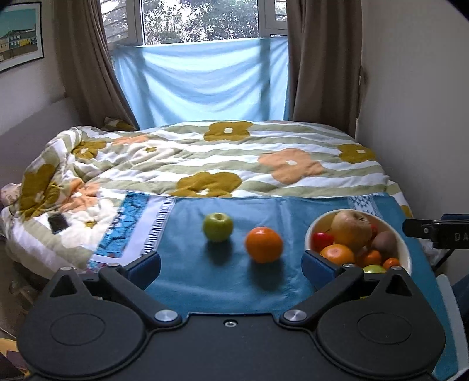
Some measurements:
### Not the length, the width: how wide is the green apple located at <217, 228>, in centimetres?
5 cm.

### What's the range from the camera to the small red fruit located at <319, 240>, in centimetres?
33 cm.

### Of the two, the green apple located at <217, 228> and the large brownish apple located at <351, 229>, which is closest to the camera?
The large brownish apple.

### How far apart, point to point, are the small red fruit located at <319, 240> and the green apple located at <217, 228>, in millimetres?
170 mm.

